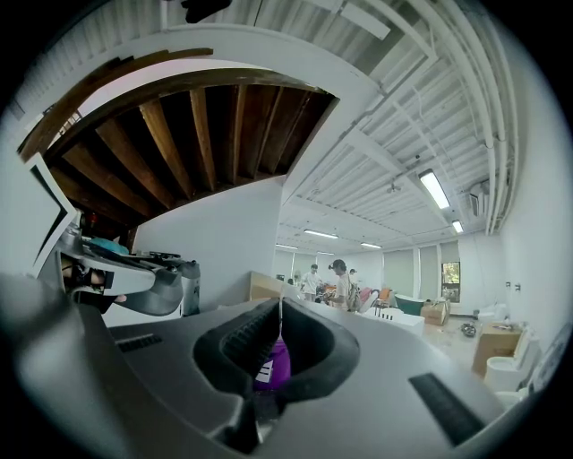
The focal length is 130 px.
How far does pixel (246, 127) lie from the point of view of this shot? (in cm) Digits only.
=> 93.8
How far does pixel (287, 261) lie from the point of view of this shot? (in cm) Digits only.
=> 649.9
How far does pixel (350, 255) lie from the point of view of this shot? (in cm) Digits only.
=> 604.6
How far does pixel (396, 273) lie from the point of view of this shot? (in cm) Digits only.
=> 428.0
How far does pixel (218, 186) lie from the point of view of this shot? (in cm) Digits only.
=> 148.6
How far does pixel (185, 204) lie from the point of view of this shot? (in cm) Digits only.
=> 135.1
